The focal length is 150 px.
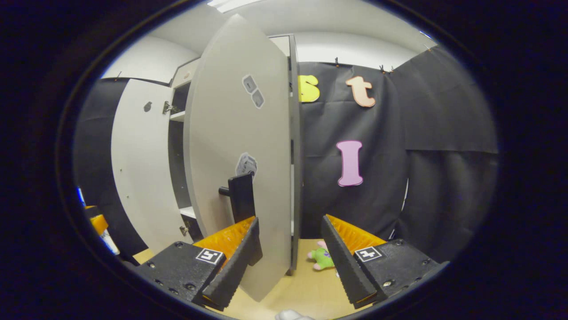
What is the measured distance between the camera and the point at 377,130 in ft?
2.514

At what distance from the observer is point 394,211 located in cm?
74.8

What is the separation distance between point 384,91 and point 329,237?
1.128 meters

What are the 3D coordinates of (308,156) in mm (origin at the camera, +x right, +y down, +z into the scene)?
(146, -50, 897)

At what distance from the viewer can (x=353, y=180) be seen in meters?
0.828

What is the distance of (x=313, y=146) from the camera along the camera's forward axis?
887mm

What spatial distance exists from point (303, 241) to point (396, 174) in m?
0.798

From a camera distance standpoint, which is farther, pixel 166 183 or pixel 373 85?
pixel 373 85

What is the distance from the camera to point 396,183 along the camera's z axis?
739 millimetres

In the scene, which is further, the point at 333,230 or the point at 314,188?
the point at 314,188

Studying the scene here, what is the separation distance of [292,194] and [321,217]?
0.651m

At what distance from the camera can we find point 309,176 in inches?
35.25

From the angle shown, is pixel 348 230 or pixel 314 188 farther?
pixel 314 188

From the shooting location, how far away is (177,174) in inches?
18.88

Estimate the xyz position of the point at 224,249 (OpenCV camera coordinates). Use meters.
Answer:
(-0.046, 0.073, 0.081)

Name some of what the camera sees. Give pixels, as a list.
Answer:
- floor (306, 293)

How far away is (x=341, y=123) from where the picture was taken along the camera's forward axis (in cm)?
83.4

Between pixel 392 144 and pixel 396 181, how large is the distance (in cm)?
28.5
